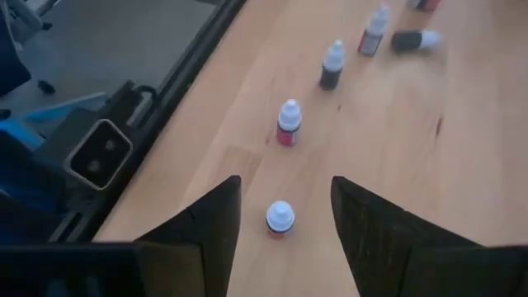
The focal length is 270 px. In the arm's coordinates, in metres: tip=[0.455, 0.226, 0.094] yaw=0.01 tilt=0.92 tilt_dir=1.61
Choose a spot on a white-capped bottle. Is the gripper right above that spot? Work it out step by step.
White-capped bottle: at (280, 220)
Going straight down, the gripper lands at: (282, 245)
Error right in the picture ≈ -0.003 m
Error up in the picture ≈ 0.007 m
Picture right, in the arm's axes = (cos(yaw), sin(yaw)) = (cos(0.01), sin(0.01)) = (1.000, 0.010)
Picture up, in the arm's axes = (-sin(yaw), cos(yaw)) = (-0.010, 1.000)
Move = error right × picture right + error up × picture up = -0.003 × (1.000, 0.010) + 0.007 × (-0.010, 1.000) = (-0.003, 0.007) m
New position = tip + move = (0.455, 0.226) + (-0.003, 0.007) = (0.452, 0.233) m
Distance to move = √((-0.003)² + 0.007²) = 0.008 m
Lined up (within 0.02 m)? 0.008 < 0.02, so yes
